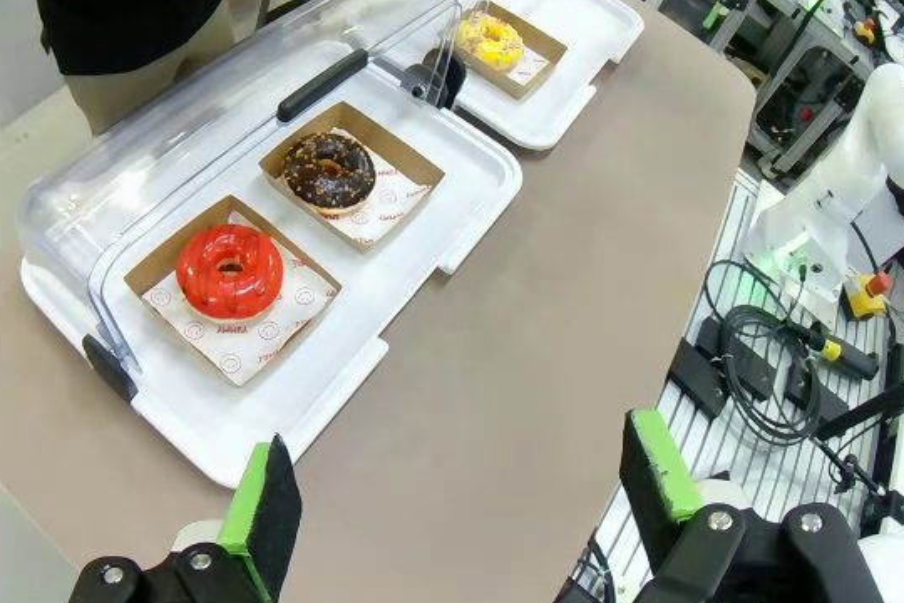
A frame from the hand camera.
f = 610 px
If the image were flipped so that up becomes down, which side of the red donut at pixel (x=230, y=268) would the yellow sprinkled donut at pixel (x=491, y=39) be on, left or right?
right
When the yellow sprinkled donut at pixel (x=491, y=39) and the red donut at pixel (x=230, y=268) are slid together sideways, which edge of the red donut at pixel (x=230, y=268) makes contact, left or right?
right
